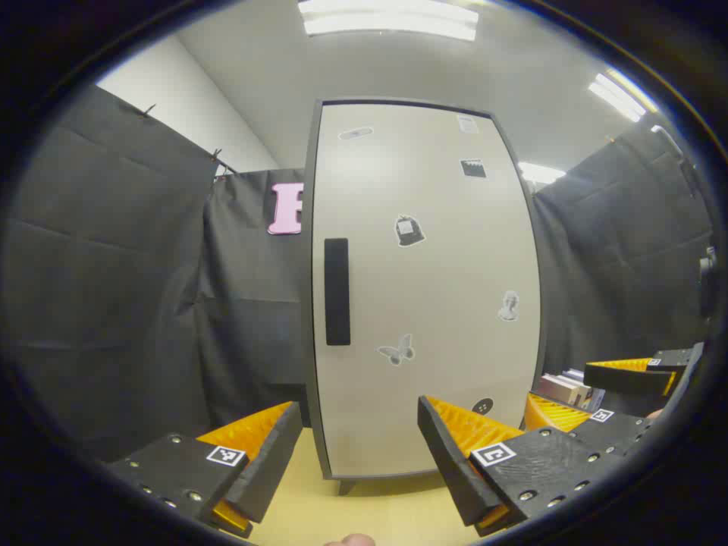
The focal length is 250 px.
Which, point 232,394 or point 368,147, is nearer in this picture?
point 368,147

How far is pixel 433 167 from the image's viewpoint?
1.139ft

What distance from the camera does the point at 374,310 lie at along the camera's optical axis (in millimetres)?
317

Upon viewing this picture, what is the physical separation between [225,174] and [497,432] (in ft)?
4.707

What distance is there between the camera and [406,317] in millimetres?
318

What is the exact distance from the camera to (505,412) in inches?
12.06

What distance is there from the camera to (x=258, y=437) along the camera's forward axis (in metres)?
0.088

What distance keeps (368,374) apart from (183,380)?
33.49 inches

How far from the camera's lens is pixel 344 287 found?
0.295m

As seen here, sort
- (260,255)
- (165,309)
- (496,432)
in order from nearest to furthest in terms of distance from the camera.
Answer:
(496,432) < (165,309) < (260,255)

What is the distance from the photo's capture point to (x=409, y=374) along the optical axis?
30.9cm

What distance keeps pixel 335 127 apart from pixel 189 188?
0.913 meters

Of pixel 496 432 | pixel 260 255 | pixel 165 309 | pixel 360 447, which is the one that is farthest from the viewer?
pixel 260 255

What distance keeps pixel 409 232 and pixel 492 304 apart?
175 millimetres

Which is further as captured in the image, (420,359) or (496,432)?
(420,359)

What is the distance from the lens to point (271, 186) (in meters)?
1.050

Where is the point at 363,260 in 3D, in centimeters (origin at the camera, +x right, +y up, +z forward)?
(0.0, 1.9, 32.5)

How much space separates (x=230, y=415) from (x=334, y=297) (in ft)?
3.268

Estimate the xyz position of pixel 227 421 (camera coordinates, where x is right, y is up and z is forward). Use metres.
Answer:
(-0.608, -0.750, 0.759)

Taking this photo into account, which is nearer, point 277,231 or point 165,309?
point 165,309

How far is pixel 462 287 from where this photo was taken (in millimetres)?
326

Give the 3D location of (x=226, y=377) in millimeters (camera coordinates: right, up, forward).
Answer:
(-573, -493, 807)

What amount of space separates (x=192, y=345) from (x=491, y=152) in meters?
1.180
